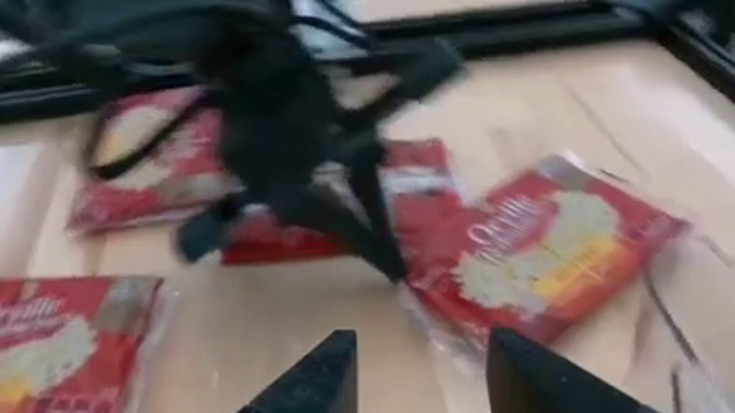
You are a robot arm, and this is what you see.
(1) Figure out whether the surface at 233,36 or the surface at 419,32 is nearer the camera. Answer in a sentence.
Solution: Measured from the camera, the closer of the surface at 419,32 and the surface at 233,36 is the surface at 233,36.
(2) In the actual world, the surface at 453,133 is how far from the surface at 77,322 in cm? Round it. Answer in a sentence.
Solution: Measured point to point, the surface at 453,133 and the surface at 77,322 are 30 cm apart.
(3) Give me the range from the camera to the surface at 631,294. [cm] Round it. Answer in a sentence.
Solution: The range from the camera to the surface at 631,294 is 34 cm.
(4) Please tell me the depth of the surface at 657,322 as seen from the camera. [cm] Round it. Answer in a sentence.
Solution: The distance from the camera to the surface at 657,322 is 32 cm.
